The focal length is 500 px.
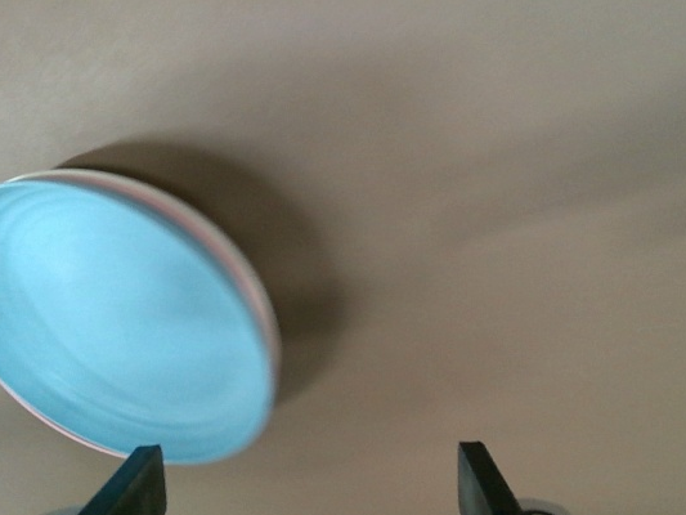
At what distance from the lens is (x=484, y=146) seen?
0.791ft

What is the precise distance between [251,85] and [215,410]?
199 millimetres

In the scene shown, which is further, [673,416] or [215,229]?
[673,416]

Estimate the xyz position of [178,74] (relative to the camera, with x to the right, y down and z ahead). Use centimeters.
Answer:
(-8.1, -9.1, 24.7)

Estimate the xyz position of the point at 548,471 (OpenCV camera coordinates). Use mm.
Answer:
(140, 145, 331)

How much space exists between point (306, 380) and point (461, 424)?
10.5 cm

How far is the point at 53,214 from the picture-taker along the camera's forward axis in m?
0.269

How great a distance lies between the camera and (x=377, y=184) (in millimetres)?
258

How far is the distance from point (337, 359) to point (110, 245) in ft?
0.489

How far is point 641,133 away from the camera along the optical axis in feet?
0.748

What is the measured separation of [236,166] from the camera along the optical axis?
0.867 feet

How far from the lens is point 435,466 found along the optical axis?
0.344m

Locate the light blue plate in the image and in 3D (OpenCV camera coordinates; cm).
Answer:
(99, 326), at (-14.9, 4.2, 30.4)

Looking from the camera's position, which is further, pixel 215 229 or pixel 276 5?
pixel 215 229

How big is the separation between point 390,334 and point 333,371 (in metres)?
0.048

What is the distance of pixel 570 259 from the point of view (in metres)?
0.261

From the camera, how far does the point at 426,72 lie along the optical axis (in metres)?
0.230

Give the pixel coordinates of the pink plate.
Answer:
(238, 264)

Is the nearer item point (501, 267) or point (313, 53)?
point (313, 53)
